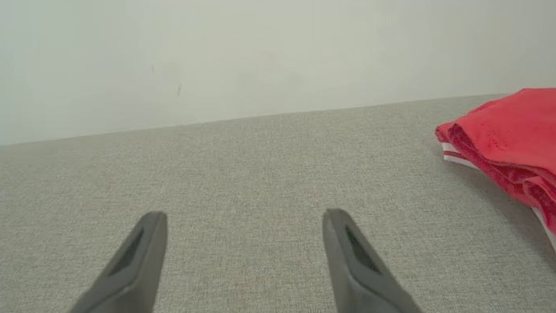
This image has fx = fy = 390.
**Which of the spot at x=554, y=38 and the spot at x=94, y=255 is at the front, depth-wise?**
spot at x=94, y=255

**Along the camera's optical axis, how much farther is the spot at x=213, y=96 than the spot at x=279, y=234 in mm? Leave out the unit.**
365

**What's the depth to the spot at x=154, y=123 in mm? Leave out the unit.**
637

